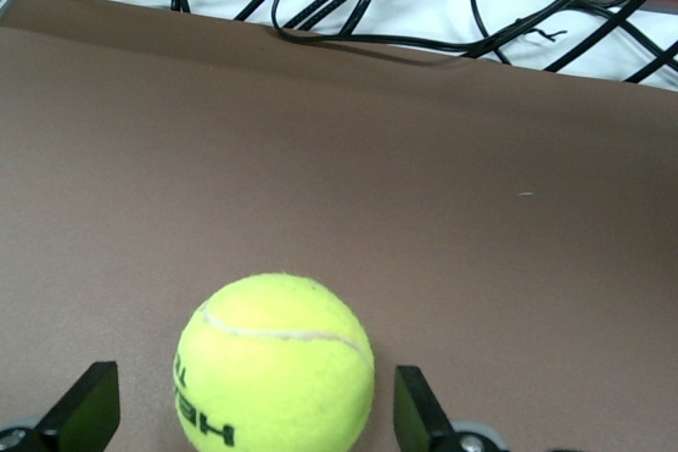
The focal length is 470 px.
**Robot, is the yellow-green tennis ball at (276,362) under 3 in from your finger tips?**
Yes.

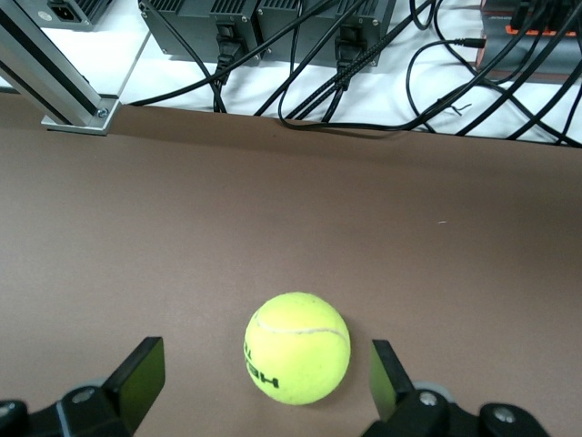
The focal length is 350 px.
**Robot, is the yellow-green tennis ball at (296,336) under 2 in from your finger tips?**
Yes.

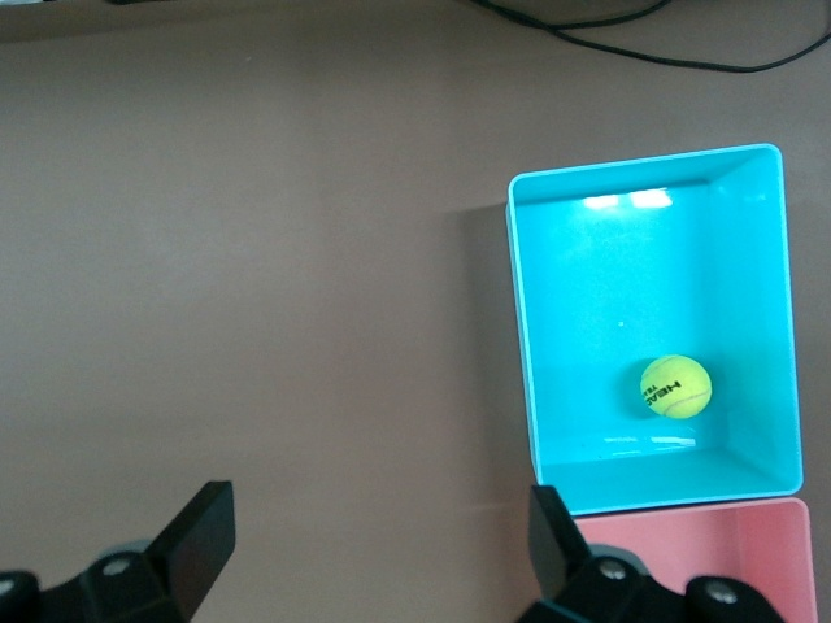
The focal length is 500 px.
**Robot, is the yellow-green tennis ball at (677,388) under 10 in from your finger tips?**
No.

